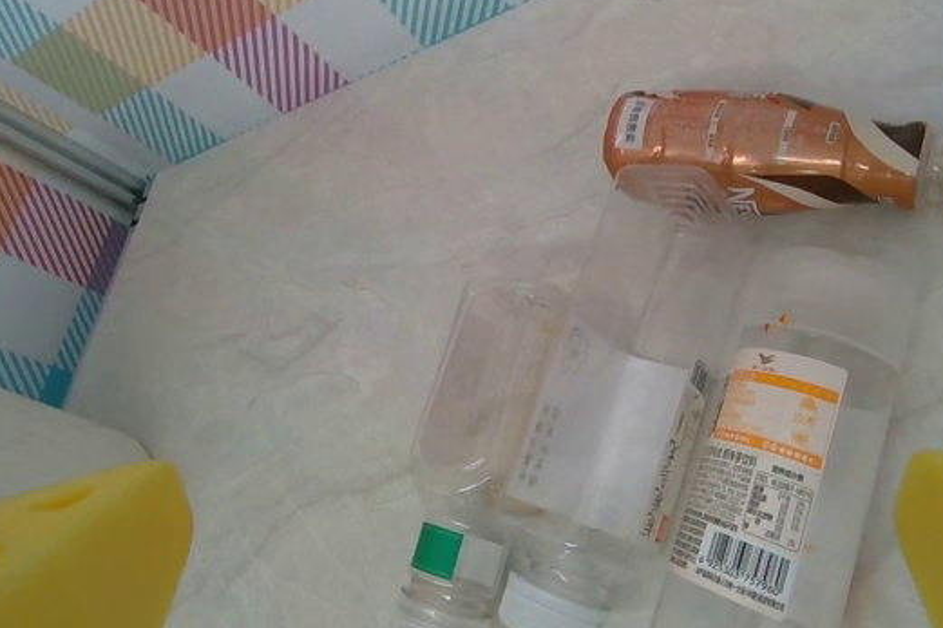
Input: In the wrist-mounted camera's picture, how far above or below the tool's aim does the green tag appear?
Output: 184mm down
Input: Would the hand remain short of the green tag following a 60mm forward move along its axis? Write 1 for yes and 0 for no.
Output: 1
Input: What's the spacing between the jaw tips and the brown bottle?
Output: 242mm
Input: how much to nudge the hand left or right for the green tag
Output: 41mm to the left
